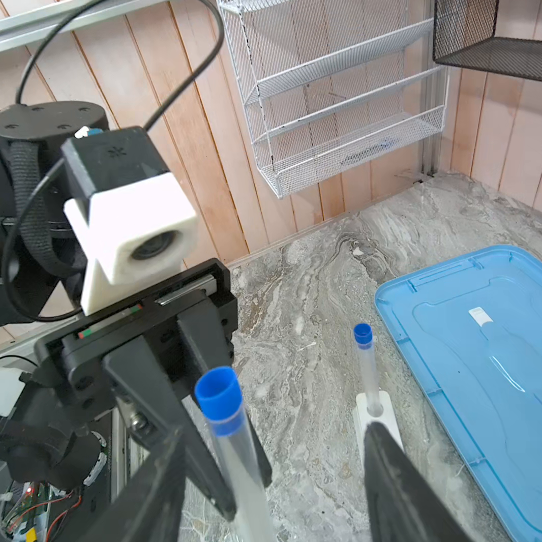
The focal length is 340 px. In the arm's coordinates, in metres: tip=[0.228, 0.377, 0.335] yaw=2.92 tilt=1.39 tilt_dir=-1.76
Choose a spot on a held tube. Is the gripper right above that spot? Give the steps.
Held tube: pixel (237, 456)
Spot straight below the gripper: below the image
Error right in the image ~ -0.019 m
Error up in the image ~ 0.011 m
Image right, in the arm's axes = (cos(yaw), sin(yaw)) = (cos(2.92), sin(2.92)) = (-0.976, 0.220)
Image up, in the arm's axes = (-sin(yaw), cos(yaw)) = (-0.220, -0.976)
Move = error right * image right + error up * image up = -0.019 * (-0.976, 0.220) + 0.011 * (-0.220, -0.976) = (0.016, -0.015) m
Goal = tip + move = (0.228, 0.377) + (0.016, -0.015) = (0.244, 0.362) m
Length of the move = sqrt(0.016**2 + (-0.015)**2) = 0.022 m
Lined up (within 0.02 m)? 0.022 >= 0.02, so no
